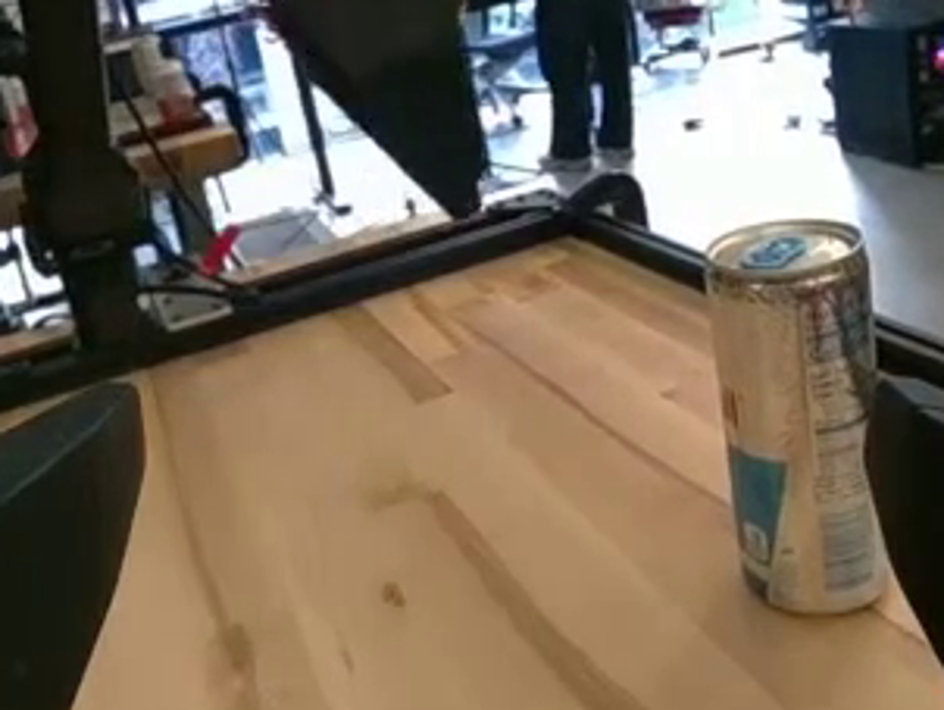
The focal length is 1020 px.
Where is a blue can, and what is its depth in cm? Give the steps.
Position in the image: (801, 423)
Opposite edges: (784, 220), (814, 613)
Size in pixels = sqrt((814 - 784)^2 + (613 - 220)^2) = 394 px
Real size: about 14.0 cm
Depth = focal length * real size / size in pixels = 1020 * 14.0 / 394 = 36.2 cm
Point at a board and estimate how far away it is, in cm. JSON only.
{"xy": [507, 426], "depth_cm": 55.0}
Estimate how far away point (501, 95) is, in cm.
408.7
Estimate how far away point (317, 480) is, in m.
0.536
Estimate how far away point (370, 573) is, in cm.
44.7
